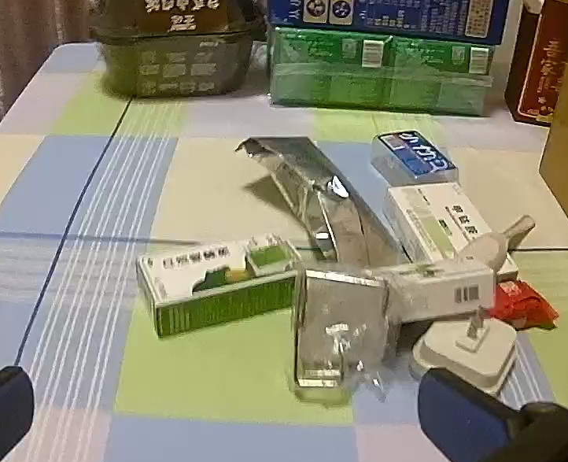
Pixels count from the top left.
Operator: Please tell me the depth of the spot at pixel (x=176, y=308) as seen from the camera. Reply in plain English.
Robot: The spot at pixel (x=176, y=308) lies at roughly 38.0 centimetres from the camera.
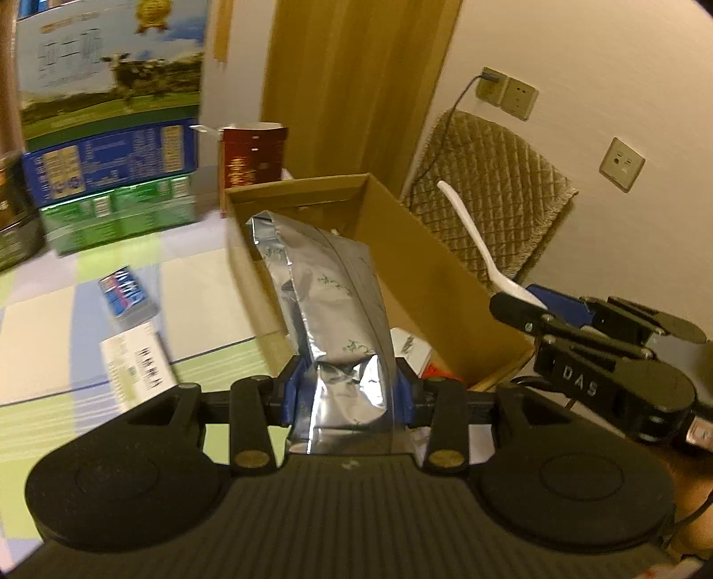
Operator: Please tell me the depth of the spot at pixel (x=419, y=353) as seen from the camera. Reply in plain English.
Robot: The spot at pixel (x=419, y=353) lies at roughly 38.6 centimetres from the camera.
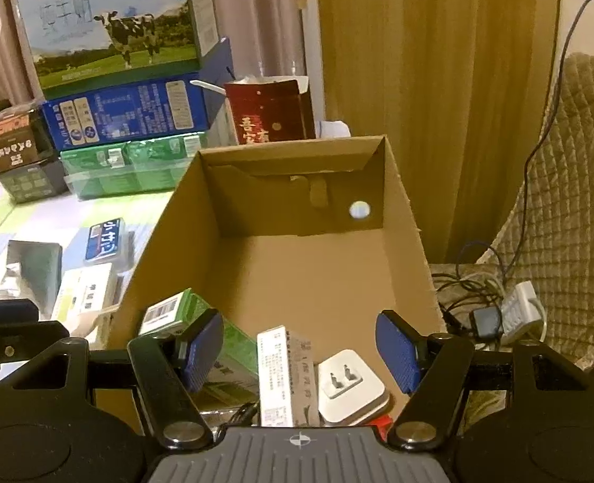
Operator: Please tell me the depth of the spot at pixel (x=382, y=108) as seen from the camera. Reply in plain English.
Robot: The spot at pixel (x=382, y=108) lies at roughly 73.3 centimetres from the camera.
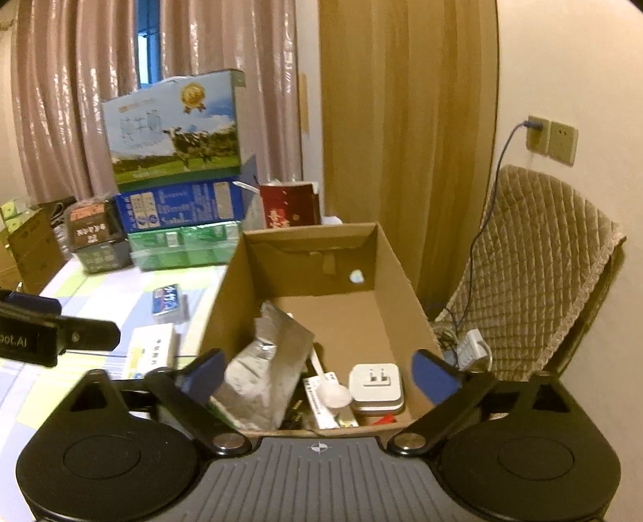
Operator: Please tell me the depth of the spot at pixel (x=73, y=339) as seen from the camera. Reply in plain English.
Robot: The spot at pixel (x=73, y=339) lies at roughly 12.3 centimetres from the camera.
